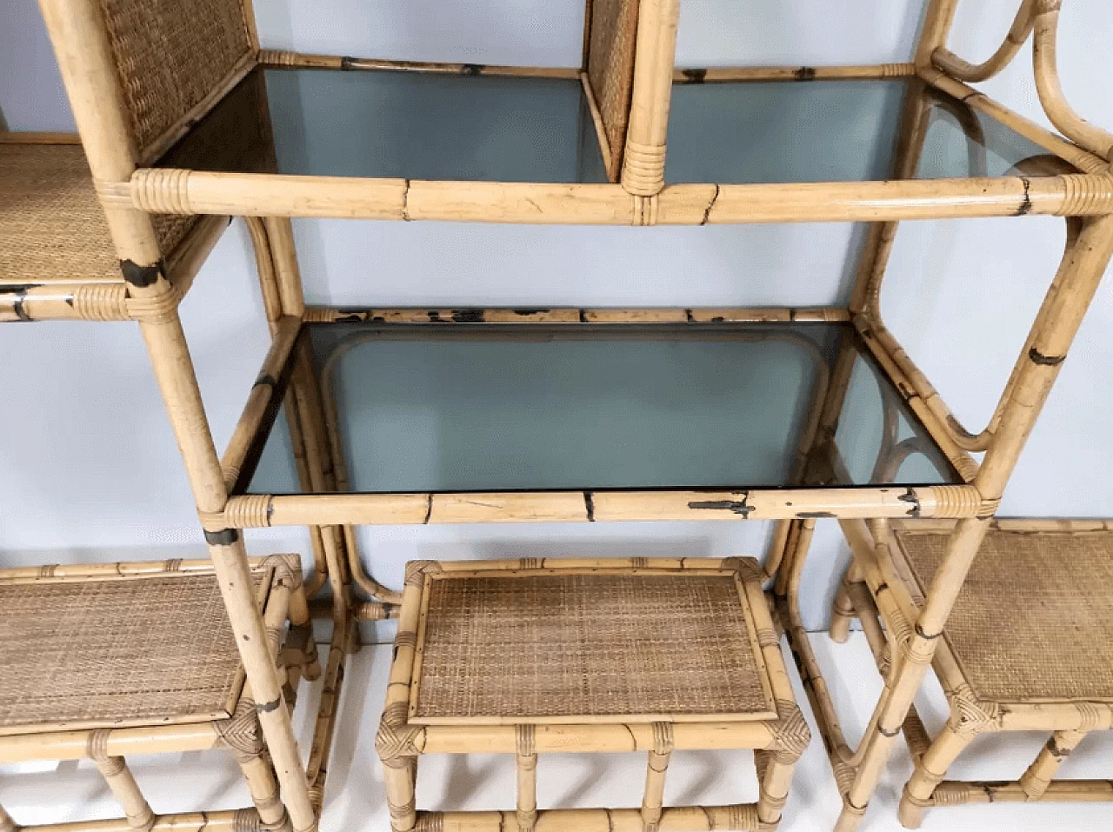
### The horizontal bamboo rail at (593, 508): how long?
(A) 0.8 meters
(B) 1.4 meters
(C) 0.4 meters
A

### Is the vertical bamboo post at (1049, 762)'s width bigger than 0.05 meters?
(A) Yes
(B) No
B

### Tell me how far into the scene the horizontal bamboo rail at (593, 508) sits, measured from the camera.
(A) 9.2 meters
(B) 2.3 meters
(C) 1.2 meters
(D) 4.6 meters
C

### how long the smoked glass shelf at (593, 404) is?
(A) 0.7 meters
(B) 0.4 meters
A

